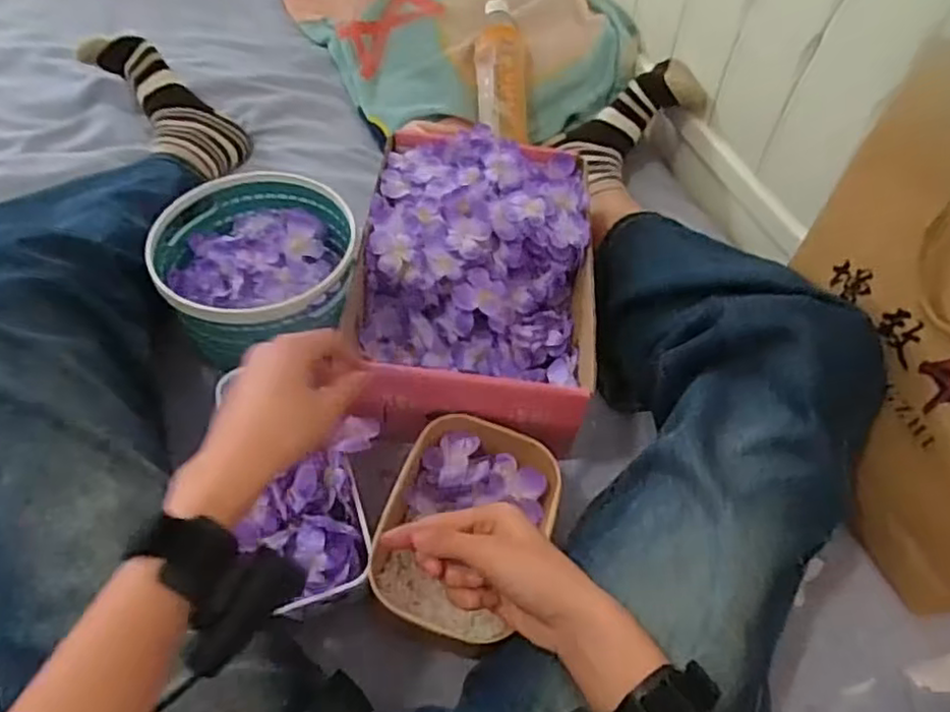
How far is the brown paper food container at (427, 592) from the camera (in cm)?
51.9
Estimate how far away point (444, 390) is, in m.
0.61
